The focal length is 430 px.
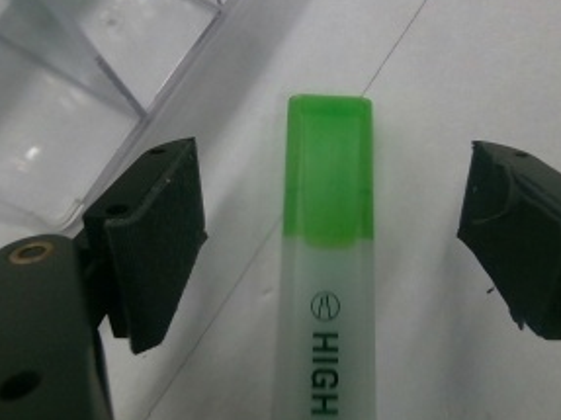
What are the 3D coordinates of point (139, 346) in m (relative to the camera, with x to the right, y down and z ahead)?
(-0.027, 0.027, 0.085)

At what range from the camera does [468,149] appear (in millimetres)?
124

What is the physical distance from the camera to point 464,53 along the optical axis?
0.130m

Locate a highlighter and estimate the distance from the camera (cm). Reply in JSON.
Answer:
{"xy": [327, 258], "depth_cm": 10.5}

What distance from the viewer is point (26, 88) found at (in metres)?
0.132

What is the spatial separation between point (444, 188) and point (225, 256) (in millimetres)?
66

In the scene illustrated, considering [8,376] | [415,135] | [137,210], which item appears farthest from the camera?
[415,135]

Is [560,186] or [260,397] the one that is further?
[260,397]

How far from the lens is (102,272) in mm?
78

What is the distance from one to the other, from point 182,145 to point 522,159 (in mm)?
78

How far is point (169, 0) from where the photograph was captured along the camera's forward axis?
0.451ft

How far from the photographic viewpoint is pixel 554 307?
76 millimetres

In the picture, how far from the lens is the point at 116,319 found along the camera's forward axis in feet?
0.270

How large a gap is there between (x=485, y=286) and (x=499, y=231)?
31 mm

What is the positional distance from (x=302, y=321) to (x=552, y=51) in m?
0.116

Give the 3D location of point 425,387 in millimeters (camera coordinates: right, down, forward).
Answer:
(39, 48, 111)

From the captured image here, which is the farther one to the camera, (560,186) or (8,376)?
(560,186)

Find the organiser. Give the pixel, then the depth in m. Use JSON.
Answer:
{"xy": [45, 112], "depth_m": 0.130}

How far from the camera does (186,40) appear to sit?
13.4 centimetres
